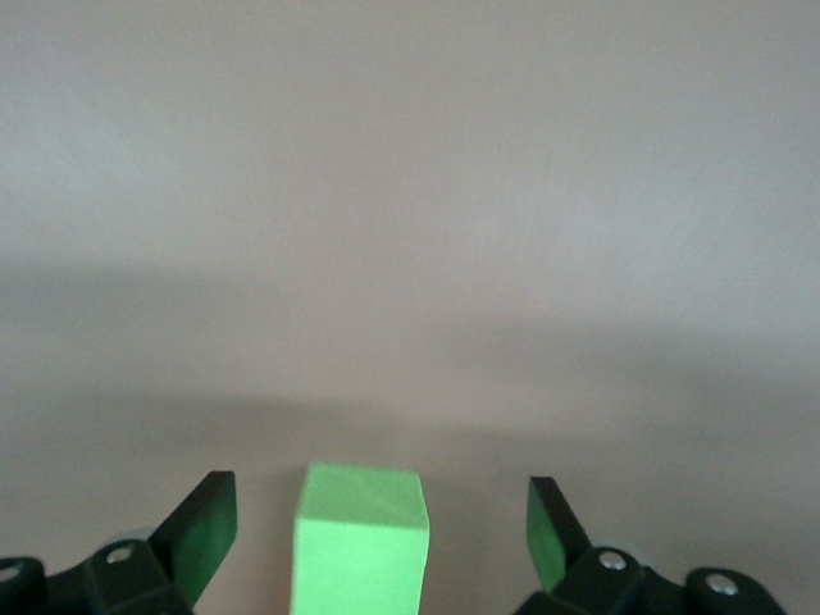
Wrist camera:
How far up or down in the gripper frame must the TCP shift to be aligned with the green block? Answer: 44mm down
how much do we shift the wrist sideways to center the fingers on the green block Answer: 13mm left
